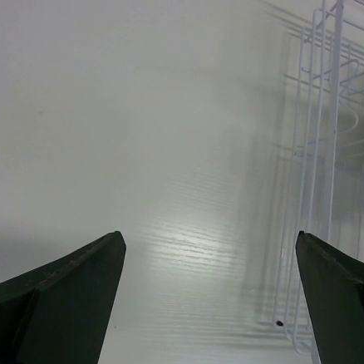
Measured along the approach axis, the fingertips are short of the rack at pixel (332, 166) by 8.5 in.
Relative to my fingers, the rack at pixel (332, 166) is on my right.
